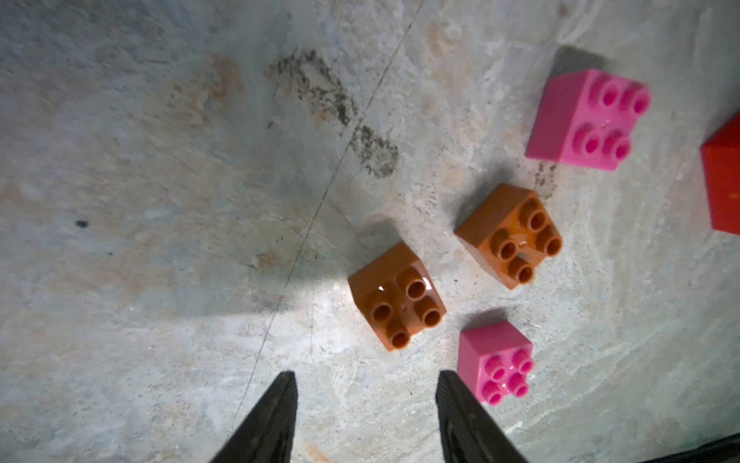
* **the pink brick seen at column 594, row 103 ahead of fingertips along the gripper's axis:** 0.046 m
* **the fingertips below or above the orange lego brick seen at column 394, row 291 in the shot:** below
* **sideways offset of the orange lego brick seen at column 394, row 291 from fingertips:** right: 0.012 m
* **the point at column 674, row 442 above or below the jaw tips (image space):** below
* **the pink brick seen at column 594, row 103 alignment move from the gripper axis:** right: 0.087 m / up: 0.086 m
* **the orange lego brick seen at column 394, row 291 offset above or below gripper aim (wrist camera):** up: 0.018 m
